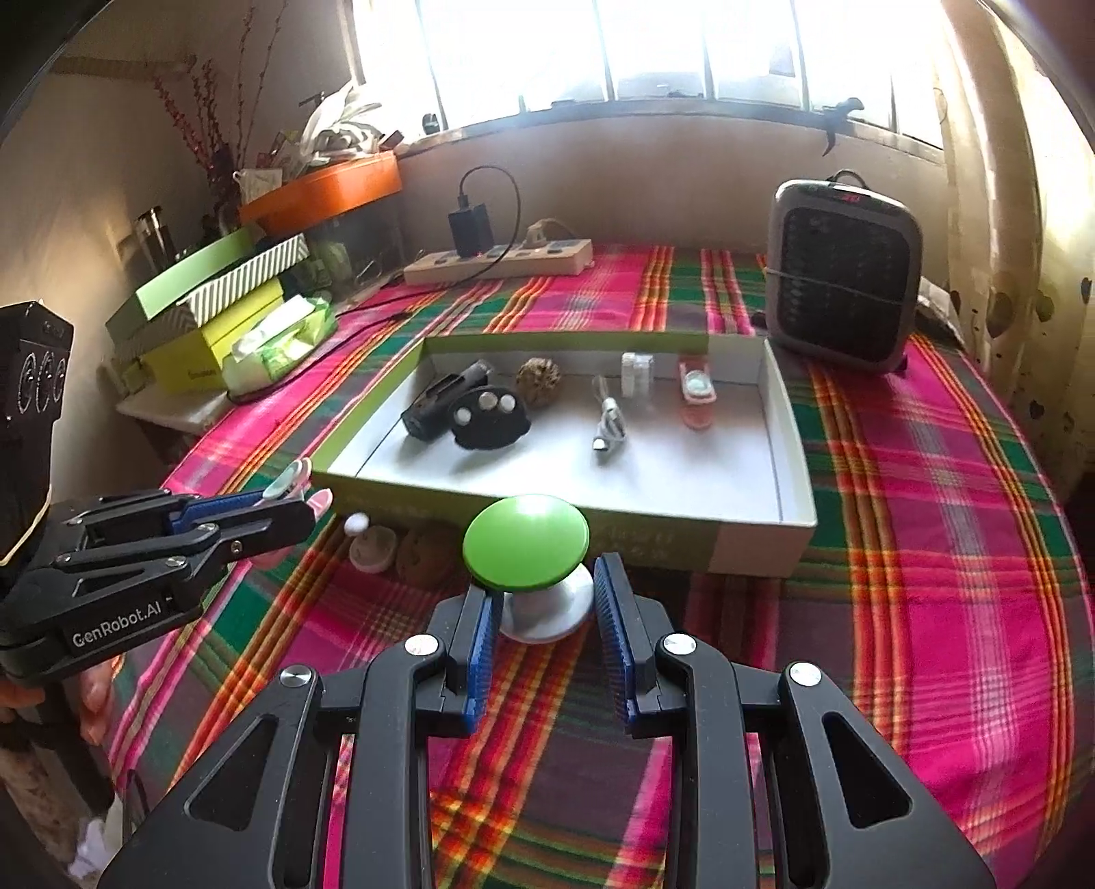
I'd like to know the width of the green-topped knob. Tell me briefly.
=> Looks like 3 cm.
Hey, which is nearer the camera, the box located at 720,498 or the green-topped knob? Tell me briefly.
=> The nearer one is the green-topped knob.
